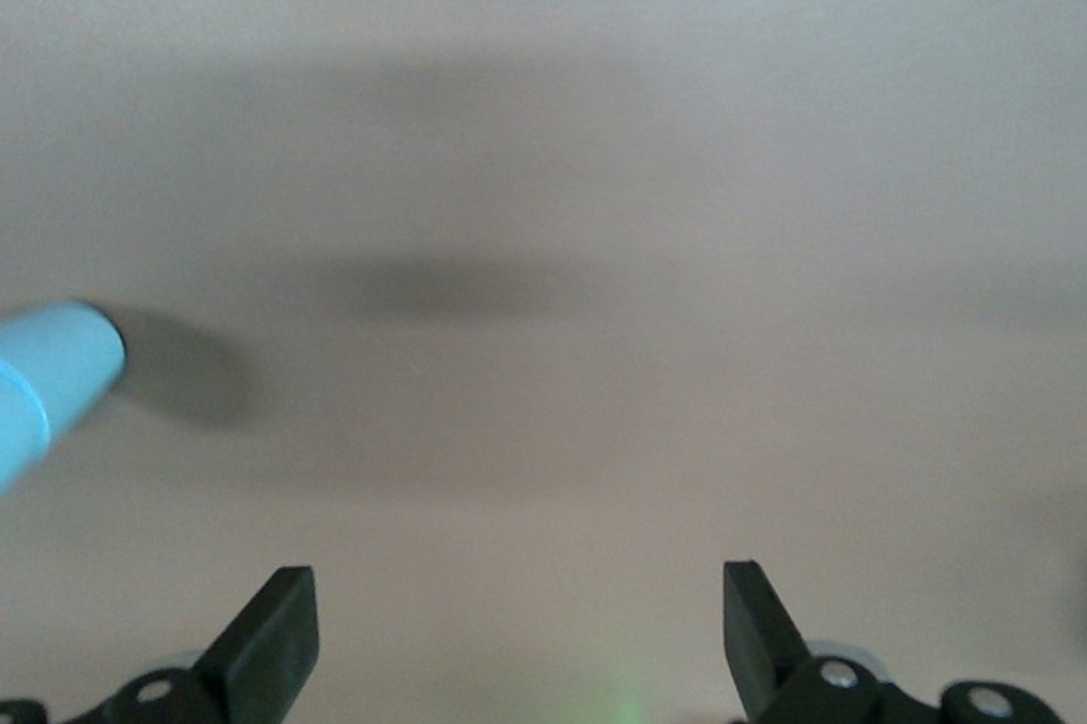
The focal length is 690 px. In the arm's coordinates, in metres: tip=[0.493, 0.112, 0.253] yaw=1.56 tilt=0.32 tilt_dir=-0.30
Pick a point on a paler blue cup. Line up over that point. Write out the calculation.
Paler blue cup: at (58, 353)
Going straight down, the gripper lands at: (587, 240)
Gap right in the image ≈ -0.302 m
Gap up in the image ≈ -0.057 m
Image right, in the arm's axes = (cos(yaw), sin(yaw)) = (cos(1.56), sin(1.56)) = (0.011, 1.000)
Image up, in the arm's axes = (-sin(yaw), cos(yaw)) = (-1.000, 0.011)
Move = gap right × image right + gap up × image up = -0.302 × (0.011, 1.000) + (-0.057) × (-1.000, 0.011) = (0.054, -0.303) m
New position = tip + move = (0.493, 0.112) + (0.054, -0.303) = (0.547, -0.191) m
Length of the move = √(0.054² + (-0.303)²) = 0.308 m
Lined up before moving (within 0.02 m)? 0.308 ≥ 0.02, so no
